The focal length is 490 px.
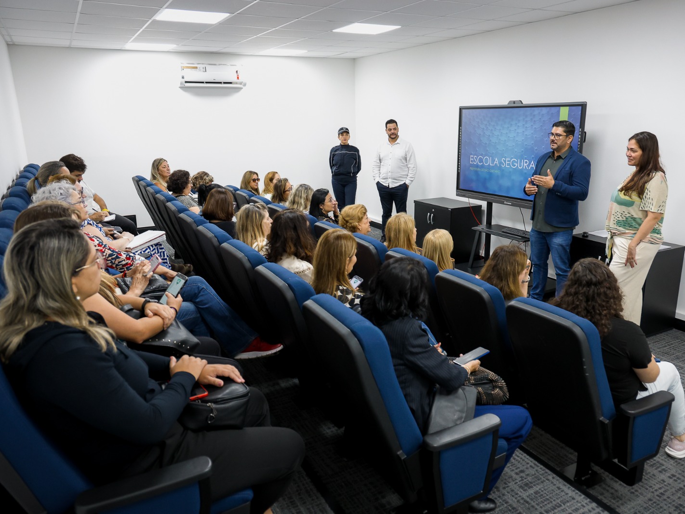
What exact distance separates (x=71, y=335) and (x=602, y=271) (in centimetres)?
196

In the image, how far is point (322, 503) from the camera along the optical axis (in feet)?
6.92

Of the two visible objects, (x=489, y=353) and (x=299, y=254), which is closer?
(x=489, y=353)

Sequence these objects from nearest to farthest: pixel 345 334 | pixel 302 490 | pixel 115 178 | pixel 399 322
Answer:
pixel 345 334, pixel 399 322, pixel 302 490, pixel 115 178

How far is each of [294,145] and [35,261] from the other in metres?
7.69

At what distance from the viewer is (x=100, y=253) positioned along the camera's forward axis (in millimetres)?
2999

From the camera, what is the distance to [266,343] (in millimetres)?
3164

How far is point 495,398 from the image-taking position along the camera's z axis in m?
2.09

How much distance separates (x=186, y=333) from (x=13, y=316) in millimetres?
892

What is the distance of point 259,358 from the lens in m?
3.51

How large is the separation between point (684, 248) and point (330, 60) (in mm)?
6417

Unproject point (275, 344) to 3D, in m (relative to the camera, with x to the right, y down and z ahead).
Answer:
(-0.41, 0.54, 3.05)

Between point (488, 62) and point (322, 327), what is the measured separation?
5.34 meters

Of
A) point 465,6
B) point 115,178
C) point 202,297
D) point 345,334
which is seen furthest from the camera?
point 115,178

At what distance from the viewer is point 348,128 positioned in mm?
9117

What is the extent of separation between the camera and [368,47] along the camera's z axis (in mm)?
7290

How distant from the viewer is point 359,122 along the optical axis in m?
8.91

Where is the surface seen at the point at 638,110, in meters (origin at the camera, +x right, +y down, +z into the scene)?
(2.63, -1.30, 4.36)

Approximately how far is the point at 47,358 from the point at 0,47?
629 centimetres

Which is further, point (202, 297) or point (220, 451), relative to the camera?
point (202, 297)

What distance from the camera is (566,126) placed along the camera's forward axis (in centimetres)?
421

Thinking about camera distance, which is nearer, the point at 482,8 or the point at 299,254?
the point at 299,254

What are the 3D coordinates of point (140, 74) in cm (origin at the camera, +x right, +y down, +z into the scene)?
(-304, -275, 746)
